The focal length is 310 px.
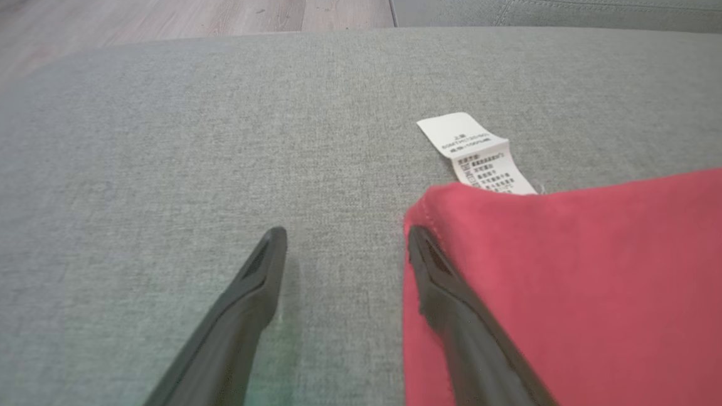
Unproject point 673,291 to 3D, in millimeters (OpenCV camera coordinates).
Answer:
(98, 28, 96)

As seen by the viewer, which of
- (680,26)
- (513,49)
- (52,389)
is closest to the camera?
(52,389)

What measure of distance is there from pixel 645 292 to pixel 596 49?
6.87 inches

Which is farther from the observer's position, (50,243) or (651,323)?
(50,243)

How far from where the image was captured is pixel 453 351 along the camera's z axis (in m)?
0.074

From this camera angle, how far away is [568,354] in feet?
0.282

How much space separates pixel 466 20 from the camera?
0.397m

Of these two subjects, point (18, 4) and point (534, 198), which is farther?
point (18, 4)

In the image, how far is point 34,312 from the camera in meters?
0.097

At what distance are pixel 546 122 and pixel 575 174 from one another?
0.034m

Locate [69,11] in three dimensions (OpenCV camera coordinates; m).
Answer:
(-1.075, -0.711, 1.043)

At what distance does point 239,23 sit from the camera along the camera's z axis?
3.203ft

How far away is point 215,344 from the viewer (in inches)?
2.44

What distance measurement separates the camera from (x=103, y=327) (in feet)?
0.309

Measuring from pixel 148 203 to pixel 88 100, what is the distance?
109mm

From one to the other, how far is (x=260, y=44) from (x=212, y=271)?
0.168 meters

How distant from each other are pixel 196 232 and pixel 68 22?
57.39 inches

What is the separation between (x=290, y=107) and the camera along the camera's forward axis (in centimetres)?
15.9

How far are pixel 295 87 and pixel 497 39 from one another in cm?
14.1

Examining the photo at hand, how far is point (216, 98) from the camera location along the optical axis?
0.546 ft

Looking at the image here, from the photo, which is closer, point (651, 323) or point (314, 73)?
point (651, 323)

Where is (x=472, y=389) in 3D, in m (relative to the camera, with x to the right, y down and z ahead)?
(0.024, 0.040, 0.064)

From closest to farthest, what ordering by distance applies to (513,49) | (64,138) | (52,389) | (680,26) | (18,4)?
(52,389)
(64,138)
(513,49)
(680,26)
(18,4)
